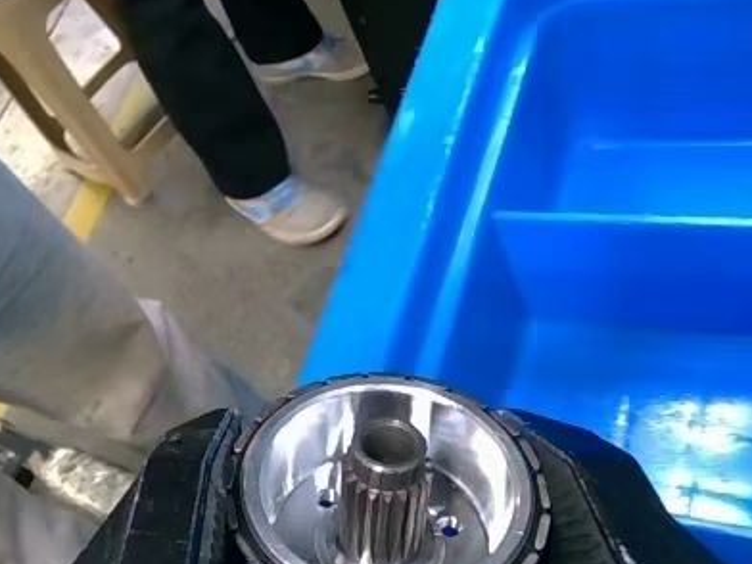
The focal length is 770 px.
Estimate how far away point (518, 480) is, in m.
0.081
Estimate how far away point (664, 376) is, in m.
0.149
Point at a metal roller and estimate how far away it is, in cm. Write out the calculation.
Location: (396, 517)
Endpoints: (238, 547), (541, 547)
Size in the image = 541 - 238 = 303 px
Actual size ≈ 3.1 cm
Distance = focal length × actual size / size in the image = 770 × 3.1 / 303 = 7.9 cm
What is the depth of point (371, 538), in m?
0.079
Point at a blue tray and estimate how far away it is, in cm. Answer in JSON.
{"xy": [630, 233], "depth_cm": 13.2}
